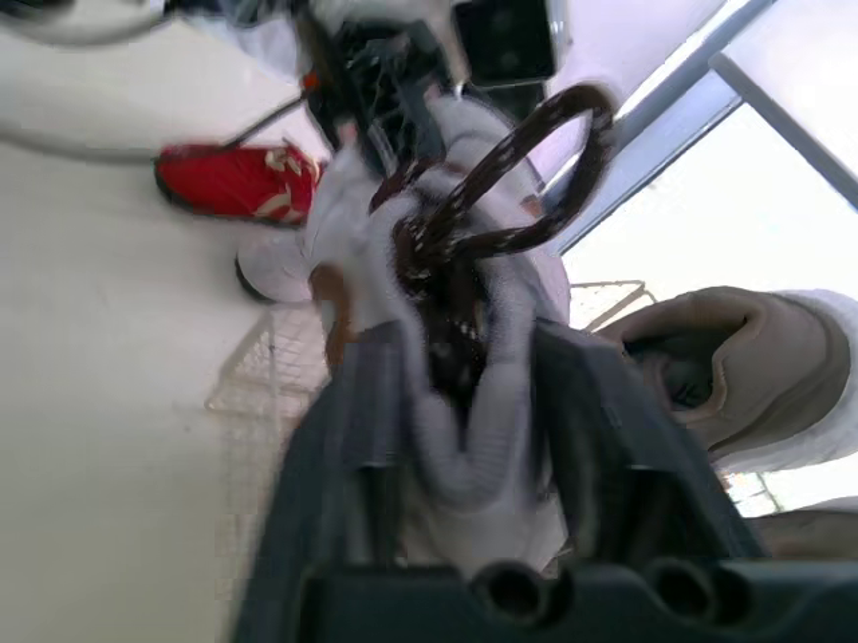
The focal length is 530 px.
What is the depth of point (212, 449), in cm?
33.0
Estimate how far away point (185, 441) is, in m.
0.323
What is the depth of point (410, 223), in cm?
10.0
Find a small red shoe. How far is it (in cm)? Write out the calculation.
Pixel: (255, 184)
Edges: (232, 218), (240, 148)
Size in pixels = sqrt((240 - 232)^2 + (218 - 148)^2) = 70 px
Actual size: about 6.1 cm
Depth = focal length * actual size / size in pixels = 530 * 6.1 / 70 = 46.2 cm
